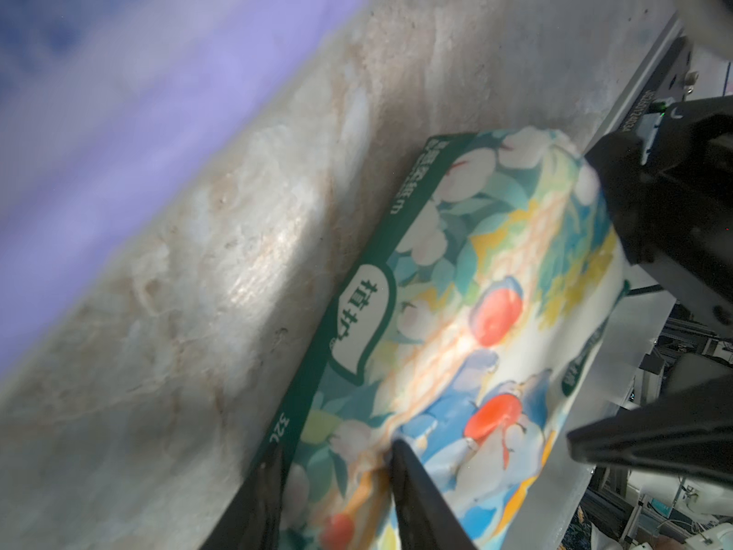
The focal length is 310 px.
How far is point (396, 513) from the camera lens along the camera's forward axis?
0.088m

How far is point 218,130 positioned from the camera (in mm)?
73

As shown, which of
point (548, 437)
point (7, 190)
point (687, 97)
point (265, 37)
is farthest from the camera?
point (687, 97)

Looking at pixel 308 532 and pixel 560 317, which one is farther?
pixel 560 317

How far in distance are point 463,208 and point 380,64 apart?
50mm

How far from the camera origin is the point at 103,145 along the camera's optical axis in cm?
5.9

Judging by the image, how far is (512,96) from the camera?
14.9cm

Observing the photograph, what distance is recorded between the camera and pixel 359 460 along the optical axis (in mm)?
84

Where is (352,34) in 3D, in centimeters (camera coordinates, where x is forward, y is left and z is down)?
(9.0, 0.4, -6.5)

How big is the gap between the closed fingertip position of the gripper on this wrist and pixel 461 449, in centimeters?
3.9

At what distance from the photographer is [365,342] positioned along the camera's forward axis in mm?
93

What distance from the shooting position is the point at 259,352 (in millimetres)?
96

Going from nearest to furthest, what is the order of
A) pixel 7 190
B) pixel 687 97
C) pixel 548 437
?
pixel 7 190
pixel 548 437
pixel 687 97

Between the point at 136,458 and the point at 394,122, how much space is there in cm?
12.4

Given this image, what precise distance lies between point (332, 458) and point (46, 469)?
0.070 m

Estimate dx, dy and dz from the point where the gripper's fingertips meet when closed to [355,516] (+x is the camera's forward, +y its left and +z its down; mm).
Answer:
(-11, -5, 10)

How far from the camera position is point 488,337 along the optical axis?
0.098 metres

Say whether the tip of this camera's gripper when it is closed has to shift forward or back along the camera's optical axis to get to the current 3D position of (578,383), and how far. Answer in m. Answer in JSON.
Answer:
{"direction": "forward", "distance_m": 0.037}

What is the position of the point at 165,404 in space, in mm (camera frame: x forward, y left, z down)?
(81, 56, 34)

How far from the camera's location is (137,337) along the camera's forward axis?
0.072 m

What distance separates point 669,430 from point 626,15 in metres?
0.233

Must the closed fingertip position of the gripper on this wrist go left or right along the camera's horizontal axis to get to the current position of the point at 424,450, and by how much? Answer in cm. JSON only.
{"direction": "right", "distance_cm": 2.6}

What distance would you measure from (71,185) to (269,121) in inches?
1.81

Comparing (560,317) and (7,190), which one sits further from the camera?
(560,317)

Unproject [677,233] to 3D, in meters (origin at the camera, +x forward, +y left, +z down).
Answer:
(0.159, -0.145, -0.018)

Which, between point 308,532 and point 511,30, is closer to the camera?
point 308,532

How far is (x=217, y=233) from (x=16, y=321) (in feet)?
0.143
